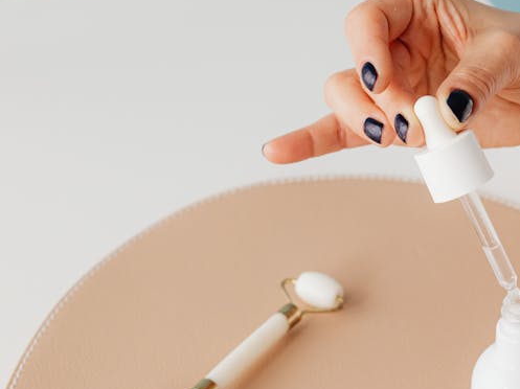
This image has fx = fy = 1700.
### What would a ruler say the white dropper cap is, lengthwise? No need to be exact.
Around 36 mm.

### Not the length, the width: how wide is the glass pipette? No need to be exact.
Around 7 mm.

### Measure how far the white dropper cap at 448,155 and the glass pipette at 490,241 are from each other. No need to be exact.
Around 74 mm.

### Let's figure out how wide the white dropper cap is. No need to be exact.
Around 22 mm.

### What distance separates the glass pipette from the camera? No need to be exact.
Around 635 mm.

